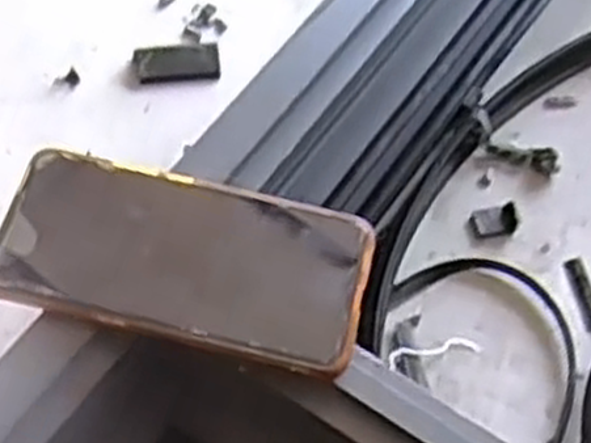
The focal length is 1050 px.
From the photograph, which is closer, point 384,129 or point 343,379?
point 343,379

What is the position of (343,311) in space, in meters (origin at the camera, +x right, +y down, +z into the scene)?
(0.020, 0.037, 0.442)

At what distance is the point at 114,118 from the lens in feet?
2.591

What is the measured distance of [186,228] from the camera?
1.494 feet

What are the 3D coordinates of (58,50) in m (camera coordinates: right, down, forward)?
(-0.186, -0.134, 0.812)

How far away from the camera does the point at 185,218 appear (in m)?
0.457

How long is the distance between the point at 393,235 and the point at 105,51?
0.901ft

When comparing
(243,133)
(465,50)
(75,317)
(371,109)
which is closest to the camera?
(75,317)

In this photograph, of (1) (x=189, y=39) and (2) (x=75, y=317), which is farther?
(1) (x=189, y=39)

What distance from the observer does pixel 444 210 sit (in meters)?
0.762

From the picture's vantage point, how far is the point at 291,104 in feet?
1.693

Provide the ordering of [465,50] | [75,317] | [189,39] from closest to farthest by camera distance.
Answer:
[75,317] → [465,50] → [189,39]

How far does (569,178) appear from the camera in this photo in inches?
31.15

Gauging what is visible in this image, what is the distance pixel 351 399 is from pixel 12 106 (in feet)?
1.474

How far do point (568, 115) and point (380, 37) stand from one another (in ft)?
1.036

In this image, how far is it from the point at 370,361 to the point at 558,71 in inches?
17.79

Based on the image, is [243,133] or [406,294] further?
[406,294]

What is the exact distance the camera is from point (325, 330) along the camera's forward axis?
0.435 metres

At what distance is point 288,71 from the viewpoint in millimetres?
523

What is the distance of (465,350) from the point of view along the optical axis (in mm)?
707

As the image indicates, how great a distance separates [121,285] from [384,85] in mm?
223

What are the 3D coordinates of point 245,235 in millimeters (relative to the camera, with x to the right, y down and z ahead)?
(-22, 6, 454)

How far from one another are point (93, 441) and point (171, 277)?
8.2 cm
